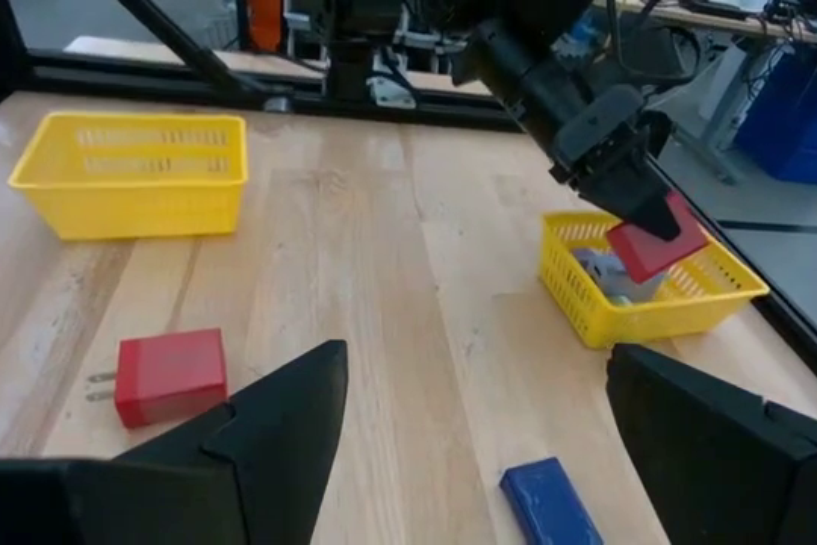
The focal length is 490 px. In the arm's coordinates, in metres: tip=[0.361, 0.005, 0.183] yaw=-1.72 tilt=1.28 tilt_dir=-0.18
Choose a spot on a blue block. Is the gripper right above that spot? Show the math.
Blue block: at (549, 500)
Going straight down, the gripper lands: below the picture
Offset right in the picture ≈ 0.077 m
Offset up in the picture ≈ 0.058 m
Picture right, in the arm's axes = (cos(yaw), sin(yaw)) = (cos(-1.72), sin(-1.72)) = (-0.149, -0.989)
Picture up, in the arm's axes = (-sin(yaw), cos(yaw)) = (0.989, -0.149)
Move = offset right × picture right + offset up × picture up = 0.077 × (-0.149, -0.989) + 0.058 × (0.989, -0.149) = (0.046, -0.085) m
Target = tip + move = (0.361, 0.005) + (0.046, -0.085) = (0.407, -0.080) m
Distance to move = √(0.046² + (-0.085)²) = 0.097 m
Lined up (within 0.02 m)? 0.097 ≥ 0.02, so no
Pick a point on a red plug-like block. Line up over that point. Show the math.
Red plug-like block: at (168, 376)
Going straight down, the gripper lands: below the picture
Offset right in the picture ≈ -0.137 m
Offset up in the picture ≈ 0.103 m
Picture right, in the arm's axes = (cos(yaw), sin(yaw)) = (cos(-1.72), sin(-1.72)) = (-0.149, -0.989)
Picture up, in the arm's axes = (-sin(yaw), cos(yaw)) = (0.989, -0.149)
Move = offset right × picture right + offset up × picture up = -0.137 × (-0.149, -0.989) + 0.103 × (0.989, -0.149) = (0.122, 0.120) m
Target = tip + move = (0.361, 0.005) + (0.122, 0.120) = (0.483, 0.125) m
Distance to move = √(0.122² + 0.120²) = 0.171 m
Already lined up (within 0.02 m)? 0.171 ≥ 0.02, so no
